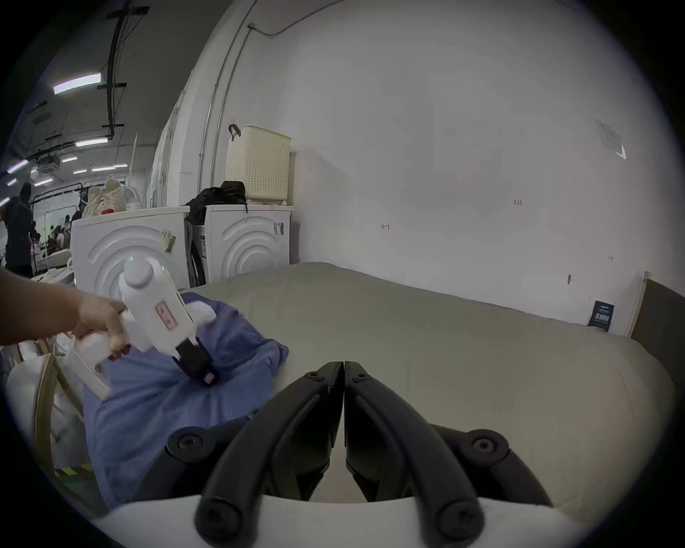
(1) In this image, is pixel (257, 392) over 20 cm away from the camera?
Solution: Yes
(2) Who is nearer to the camera, pixel (307, 326) or pixel (399, 281)? Reply in plain English.
Solution: Of pixel (307, 326) and pixel (399, 281), the shallower in depth is pixel (307, 326).
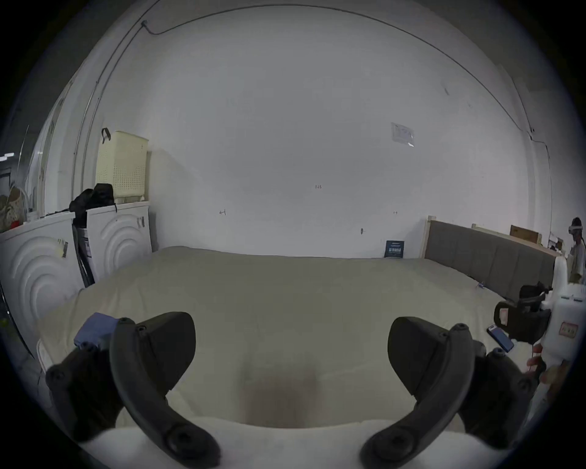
(3) In this image, is pixel (222, 218) over 61 cm away from the camera?
Solution: Yes
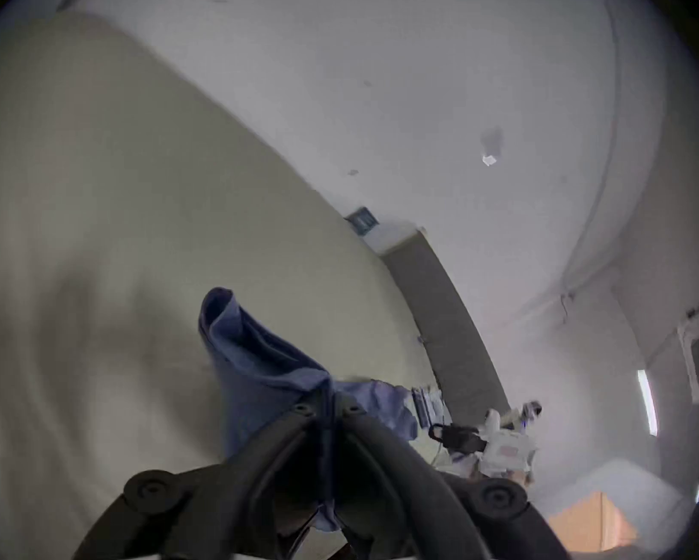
(4) In this image, is pixel (334, 160) over 50 cm away from the camera?
Solution: Yes
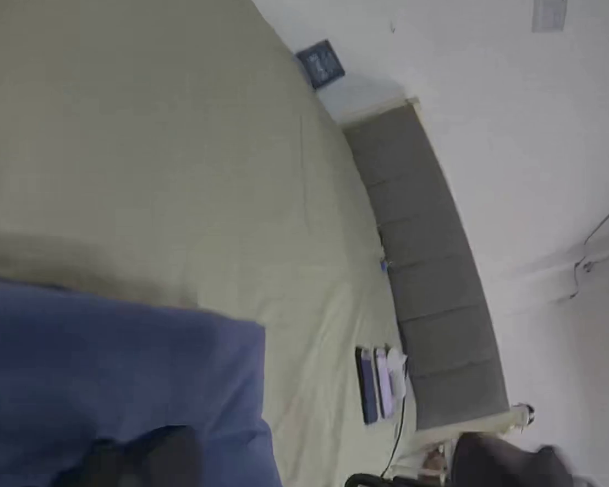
(5) In this image, is pixel (156, 148) over 10 cm away from the camera?
Solution: Yes
